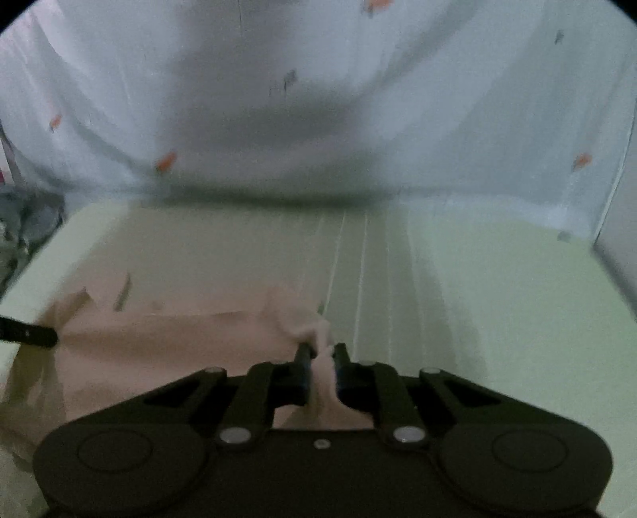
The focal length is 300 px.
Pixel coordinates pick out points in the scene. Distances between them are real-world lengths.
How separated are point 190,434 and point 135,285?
1.181 feet

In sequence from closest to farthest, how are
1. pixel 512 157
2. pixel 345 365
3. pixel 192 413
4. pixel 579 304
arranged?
1. pixel 192 413
2. pixel 345 365
3. pixel 579 304
4. pixel 512 157

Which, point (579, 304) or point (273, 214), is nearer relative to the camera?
point (579, 304)

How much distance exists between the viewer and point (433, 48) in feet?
1.011

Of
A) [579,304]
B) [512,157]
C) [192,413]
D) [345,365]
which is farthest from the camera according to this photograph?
[512,157]

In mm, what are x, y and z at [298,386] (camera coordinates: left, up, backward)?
(9, -35, -87)

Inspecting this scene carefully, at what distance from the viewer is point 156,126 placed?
0.443 m

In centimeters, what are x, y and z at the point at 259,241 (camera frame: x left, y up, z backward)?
(9.2, 4.3, -40.5)

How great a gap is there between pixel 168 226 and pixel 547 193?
25.96 inches

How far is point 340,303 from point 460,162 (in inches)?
11.79

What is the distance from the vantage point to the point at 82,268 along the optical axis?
1.188ft

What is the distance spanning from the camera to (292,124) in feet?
1.384

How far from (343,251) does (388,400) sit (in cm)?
32.3

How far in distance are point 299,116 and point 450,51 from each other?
0.813 feet

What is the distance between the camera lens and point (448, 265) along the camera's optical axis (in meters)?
0.364

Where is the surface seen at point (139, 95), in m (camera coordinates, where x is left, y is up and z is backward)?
(0.351, 0.331, -0.405)

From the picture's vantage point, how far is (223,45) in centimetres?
34.6

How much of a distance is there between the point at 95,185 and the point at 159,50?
1.240 ft

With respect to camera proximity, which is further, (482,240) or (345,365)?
(482,240)

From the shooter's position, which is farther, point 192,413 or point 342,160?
point 342,160

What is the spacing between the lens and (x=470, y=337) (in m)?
0.274

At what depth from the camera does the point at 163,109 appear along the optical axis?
0.422 metres

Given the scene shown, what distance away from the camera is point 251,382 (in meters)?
0.079
